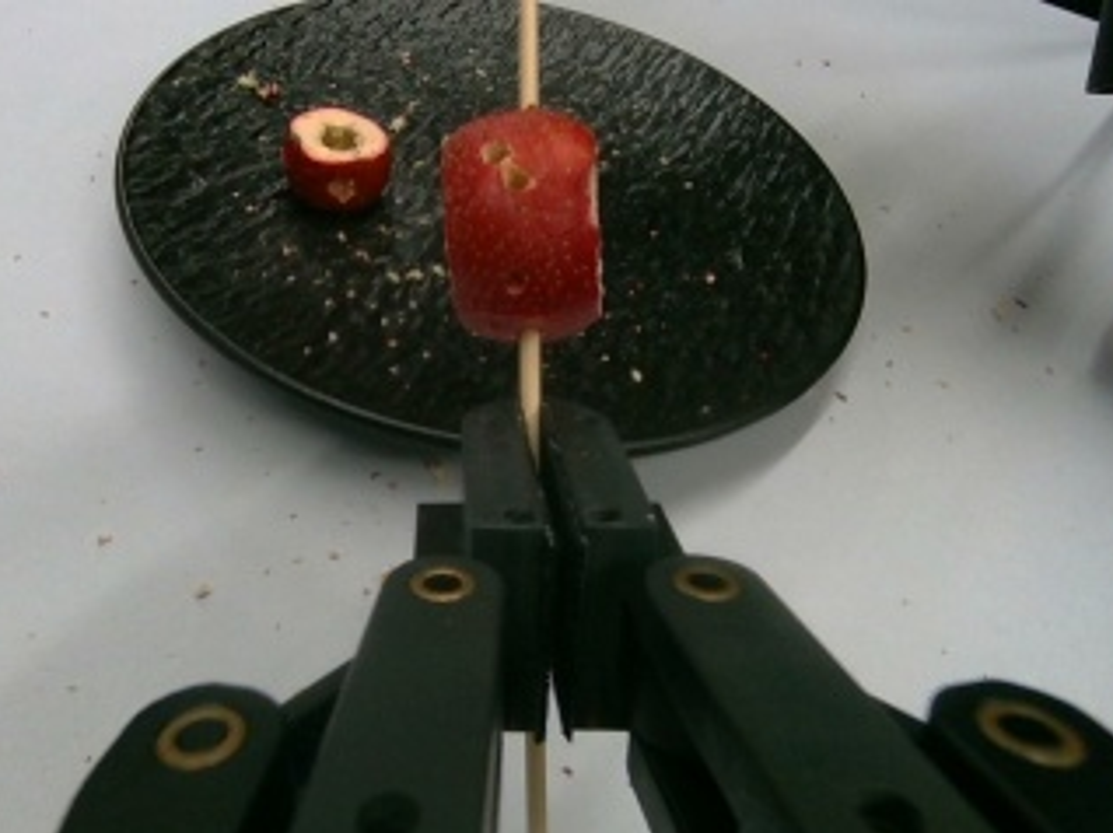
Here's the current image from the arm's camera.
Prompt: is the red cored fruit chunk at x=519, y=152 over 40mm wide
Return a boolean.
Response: False

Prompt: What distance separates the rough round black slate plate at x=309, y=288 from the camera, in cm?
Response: The estimated depth of the rough round black slate plate at x=309, y=288 from the camera is 19cm.

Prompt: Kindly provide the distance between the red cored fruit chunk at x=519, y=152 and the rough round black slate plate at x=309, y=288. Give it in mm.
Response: Measured in 3D, the distance from the red cored fruit chunk at x=519, y=152 to the rough round black slate plate at x=309, y=288 is 117mm.

